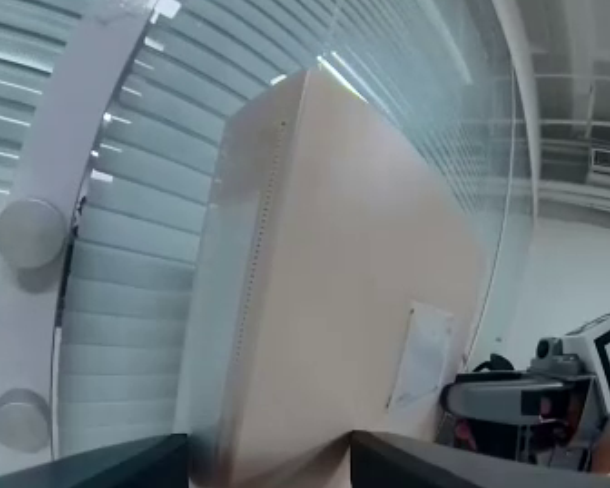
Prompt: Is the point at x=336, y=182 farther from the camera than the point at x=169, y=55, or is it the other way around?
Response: the point at x=169, y=55

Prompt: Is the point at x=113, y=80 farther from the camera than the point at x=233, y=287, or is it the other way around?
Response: the point at x=113, y=80

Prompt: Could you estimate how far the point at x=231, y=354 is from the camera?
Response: about 2.5 inches

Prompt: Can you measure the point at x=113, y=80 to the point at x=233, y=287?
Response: about 5.3 inches

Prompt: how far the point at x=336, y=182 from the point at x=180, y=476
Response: about 4.0 inches

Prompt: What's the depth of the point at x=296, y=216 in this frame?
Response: about 2.8 inches

